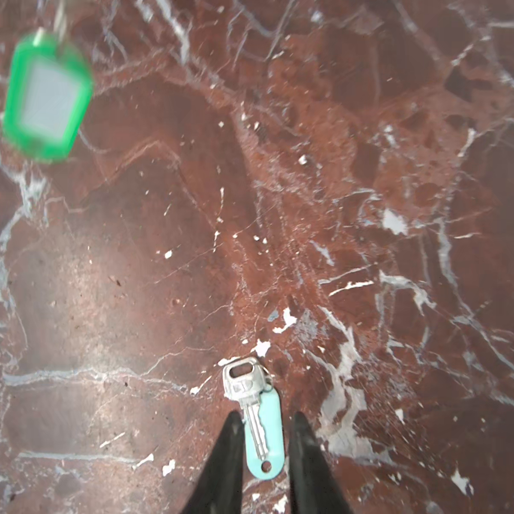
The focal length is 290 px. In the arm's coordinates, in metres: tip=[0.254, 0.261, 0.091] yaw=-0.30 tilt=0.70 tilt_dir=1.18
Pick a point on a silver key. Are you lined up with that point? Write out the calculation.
Silver key: at (246, 386)
Where the gripper would land if lowered straight down: (248, 381)
Error right in the picture ≈ -0.001 m
Error up in the picture ≈ -0.003 m
Picture right, in the arm's axes = (cos(yaw), sin(yaw)) = (cos(-0.30), sin(-0.30)) = (0.955, -0.296)
Picture up, in the arm's axes = (-sin(yaw), cos(yaw)) = (0.296, 0.955)
Move = error right × picture right + error up × picture up = -0.001 × (0.955, -0.296) + (-0.003) × (0.296, 0.955) = (-0.002, -0.003) m
Target = tip + move = (0.254, 0.261) + (-0.002, -0.003) = (0.252, 0.258) m
Distance to move = √((-0.002)² + (-0.003)²) = 0.004 m
Lined up (within 0.02 m)? 0.004 < 0.02, so yes
